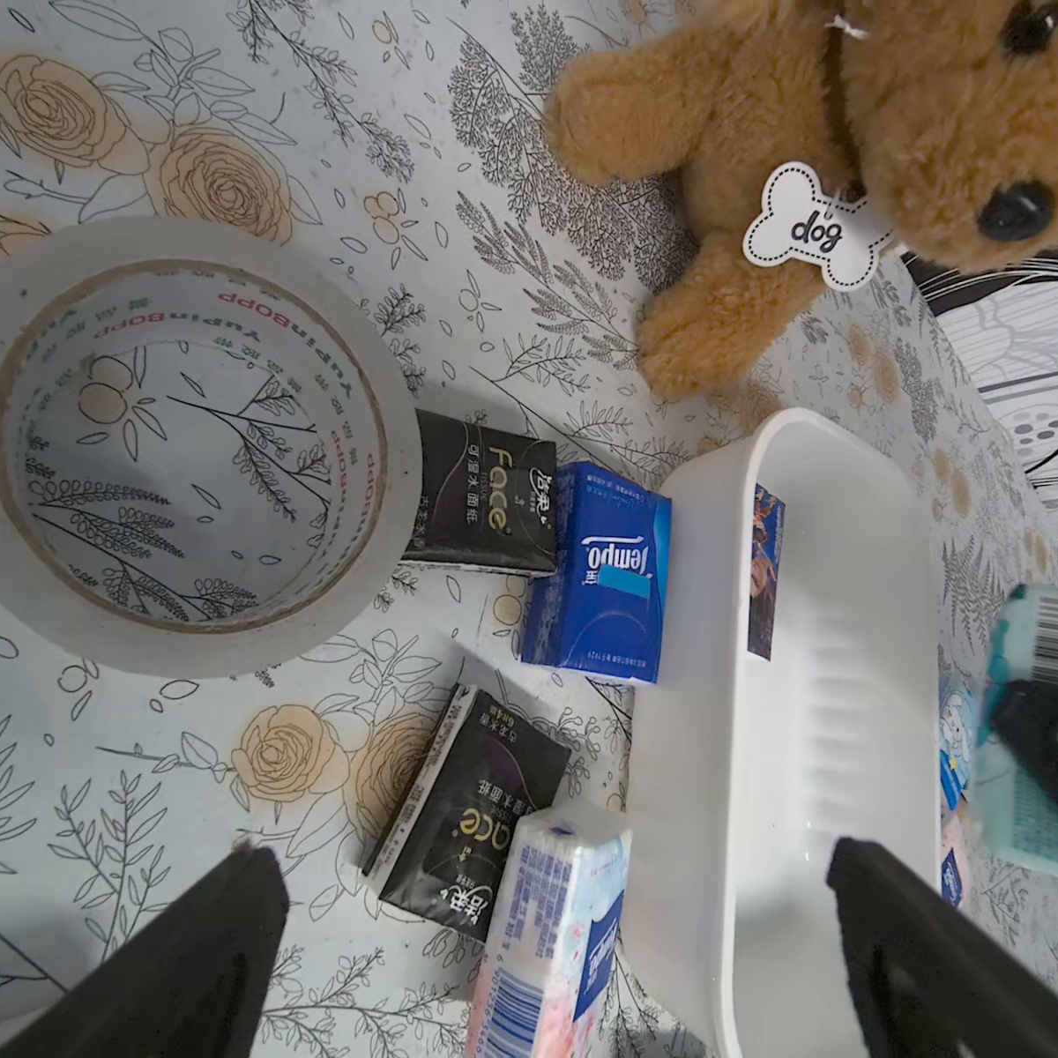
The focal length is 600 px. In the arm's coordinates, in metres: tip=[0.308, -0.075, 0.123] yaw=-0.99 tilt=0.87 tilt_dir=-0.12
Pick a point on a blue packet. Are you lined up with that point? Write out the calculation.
Blue packet: at (602, 572)
Where the gripper would land if lowered vertically: (320, 756)
Error right in the image ≈ 0.090 m
Error up in the image ≈ 0.056 m
Image right, in the arm's axes = (cos(yaw), sin(yaw)) = (cos(-0.99), sin(-0.99)) = (0.549, -0.836)
Image up, in the arm's axes = (-sin(yaw), cos(yaw)) = (0.836, 0.549)
Move = error right × image right + error up × image up = 0.090 × (0.549, -0.836) + 0.056 × (0.836, 0.549) = (0.096, -0.044) m
Target = tip + move = (0.308, -0.075) + (0.096, -0.044) = (0.404, -0.119) m
Distance to move = √(0.096² + (-0.044)²) = 0.106 m
Lined up (within 0.02 m)? 0.106 ≥ 0.02, so no
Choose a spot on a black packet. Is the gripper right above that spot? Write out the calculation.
Black packet: at (465, 808)
Where the gripper would land if lowered vertically: (320, 756)
Error right in the image ≈ 0.039 m
Error up in the image ≈ -0.016 m
Image right, in the arm's axes = (cos(yaw), sin(yaw)) = (cos(-0.99), sin(-0.99)) = (0.549, -0.836)
Image up, in the arm's axes = (-sin(yaw), cos(yaw)) = (0.836, 0.549)
Move = error right × image right + error up × image up = 0.039 × (0.549, -0.836) + (-0.016) × (0.836, 0.549) = (0.008, -0.041) m
Target = tip + move = (0.308, -0.075) + (0.008, -0.041) = (0.316, -0.116) m
Distance to move = √(0.008² + (-0.041)²) = 0.042 m
Lined up (within 0.02 m)? 0.042 ≥ 0.02, so no
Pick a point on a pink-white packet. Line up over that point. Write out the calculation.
Pink-white packet: at (556, 923)
Where the gripper would land if lowered vertically: (320, 756)
Error right in the image ≈ 0.056 m
Error up in the image ≈ -0.044 m
Image right, in the arm's axes = (cos(yaw), sin(yaw)) = (cos(-0.99), sin(-0.99)) = (0.549, -0.836)
Image up, in the arm's axes = (-sin(yaw), cos(yaw)) = (0.836, 0.549)
Move = error right × image right + error up × image up = 0.056 × (0.549, -0.836) + (-0.044) × (0.836, 0.549) = (-0.006, -0.071) m
Target = tip + move = (0.308, -0.075) + (-0.006, -0.071) = (0.302, -0.146) m
Distance to move = √((-0.006)² + (-0.071)²) = 0.071 m
Lined up before moving (within 0.02 m)? 0.071 ≥ 0.02, so no
